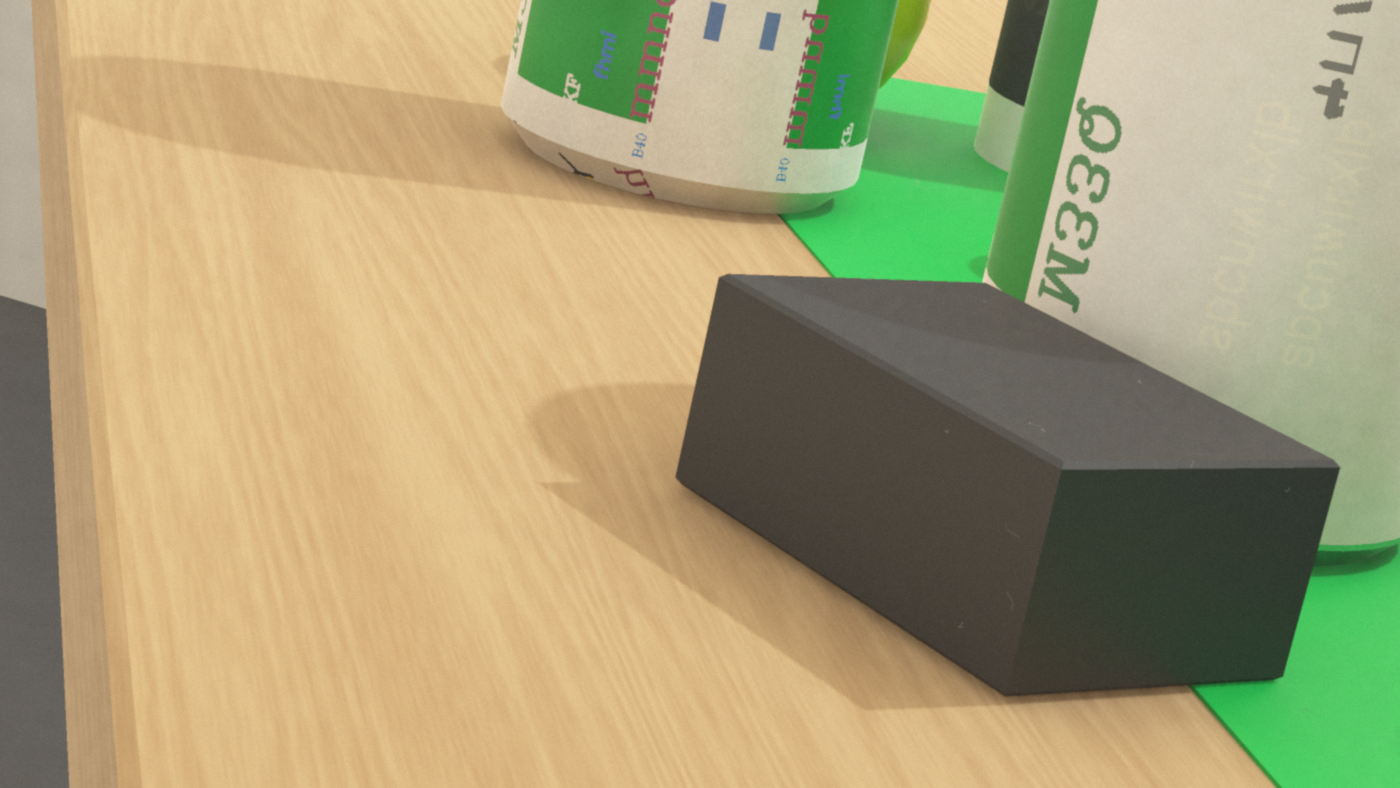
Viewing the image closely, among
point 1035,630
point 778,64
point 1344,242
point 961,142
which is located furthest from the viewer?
point 961,142

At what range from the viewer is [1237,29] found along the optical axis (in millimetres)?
474

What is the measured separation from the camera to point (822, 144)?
2.128 ft

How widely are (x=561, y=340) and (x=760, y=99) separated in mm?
115

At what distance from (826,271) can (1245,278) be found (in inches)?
5.91

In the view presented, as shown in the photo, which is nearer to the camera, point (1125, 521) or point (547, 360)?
point (1125, 521)

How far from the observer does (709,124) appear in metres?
0.636

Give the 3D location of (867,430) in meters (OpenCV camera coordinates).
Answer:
(0.022, 0.005, 0.441)

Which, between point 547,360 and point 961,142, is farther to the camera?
point 961,142

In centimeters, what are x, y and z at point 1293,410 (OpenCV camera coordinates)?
(8.6, 0.2, 48.7)

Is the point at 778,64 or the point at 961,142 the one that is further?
the point at 961,142

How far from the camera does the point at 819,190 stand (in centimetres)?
65.3

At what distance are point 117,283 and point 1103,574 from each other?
0.173 metres

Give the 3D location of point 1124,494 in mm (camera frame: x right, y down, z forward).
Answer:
(53, 12, 418)

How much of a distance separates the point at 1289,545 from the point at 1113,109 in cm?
8.0

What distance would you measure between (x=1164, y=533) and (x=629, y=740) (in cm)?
8.2

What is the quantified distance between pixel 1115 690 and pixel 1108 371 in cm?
4.9

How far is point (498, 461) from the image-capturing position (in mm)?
471

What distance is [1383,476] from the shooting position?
0.498 meters

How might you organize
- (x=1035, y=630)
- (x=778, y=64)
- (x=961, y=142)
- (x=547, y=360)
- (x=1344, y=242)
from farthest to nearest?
(x=961, y=142), (x=778, y=64), (x=547, y=360), (x=1344, y=242), (x=1035, y=630)

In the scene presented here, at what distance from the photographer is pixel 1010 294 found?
19.94 inches

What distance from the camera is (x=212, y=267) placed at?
536 millimetres

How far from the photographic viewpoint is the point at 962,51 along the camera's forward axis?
894mm
